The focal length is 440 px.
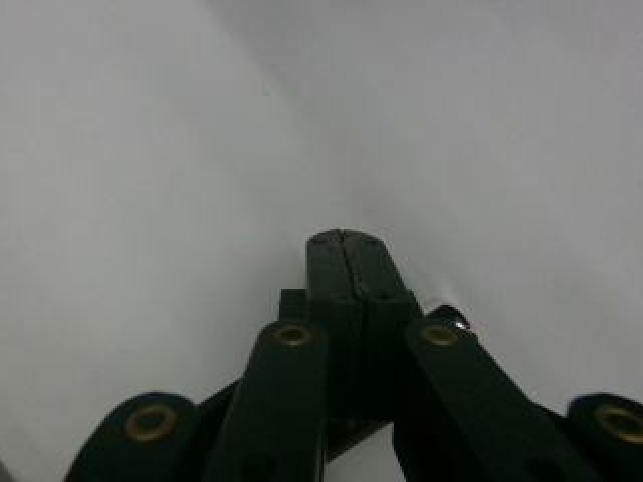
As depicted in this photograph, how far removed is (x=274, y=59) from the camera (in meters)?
0.133

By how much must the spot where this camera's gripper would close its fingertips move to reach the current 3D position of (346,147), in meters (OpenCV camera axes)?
(0.003, -0.034, 0.017)

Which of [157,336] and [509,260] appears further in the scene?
[509,260]

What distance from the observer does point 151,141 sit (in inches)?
4.73

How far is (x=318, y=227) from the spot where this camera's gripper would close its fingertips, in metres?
0.015

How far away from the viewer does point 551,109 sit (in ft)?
0.476

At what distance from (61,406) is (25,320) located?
0.075 feet

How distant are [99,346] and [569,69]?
0.553 ft

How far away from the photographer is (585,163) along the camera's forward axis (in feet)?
0.465

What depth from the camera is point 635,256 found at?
0.136 meters

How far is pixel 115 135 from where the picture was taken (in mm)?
119

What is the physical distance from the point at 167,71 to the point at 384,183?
72 mm

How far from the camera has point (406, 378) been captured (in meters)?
0.071

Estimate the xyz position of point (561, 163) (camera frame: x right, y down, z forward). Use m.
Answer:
(0.076, -0.024, 0.140)

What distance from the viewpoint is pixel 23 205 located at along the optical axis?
110 millimetres

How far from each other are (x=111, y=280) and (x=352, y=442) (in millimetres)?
70

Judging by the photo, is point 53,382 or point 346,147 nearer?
point 53,382

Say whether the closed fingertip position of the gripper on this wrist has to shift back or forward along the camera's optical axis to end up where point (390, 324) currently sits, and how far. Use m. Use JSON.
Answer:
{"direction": "back", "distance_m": 0.037}

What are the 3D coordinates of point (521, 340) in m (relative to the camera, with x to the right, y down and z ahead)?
(0.055, 0.028, 0.123)

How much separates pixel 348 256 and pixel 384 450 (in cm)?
4.3

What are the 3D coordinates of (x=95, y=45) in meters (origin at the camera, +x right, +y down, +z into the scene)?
(-0.066, -0.057, 0.125)

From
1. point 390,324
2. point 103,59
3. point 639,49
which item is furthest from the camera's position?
point 639,49

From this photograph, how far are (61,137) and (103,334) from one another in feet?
0.181

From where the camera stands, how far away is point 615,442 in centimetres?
5.3

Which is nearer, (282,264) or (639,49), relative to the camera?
(282,264)

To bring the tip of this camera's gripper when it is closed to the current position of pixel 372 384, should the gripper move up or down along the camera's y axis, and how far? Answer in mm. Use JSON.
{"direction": "down", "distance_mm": 19}

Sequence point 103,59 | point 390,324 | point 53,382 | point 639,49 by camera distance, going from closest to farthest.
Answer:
point 390,324
point 53,382
point 103,59
point 639,49
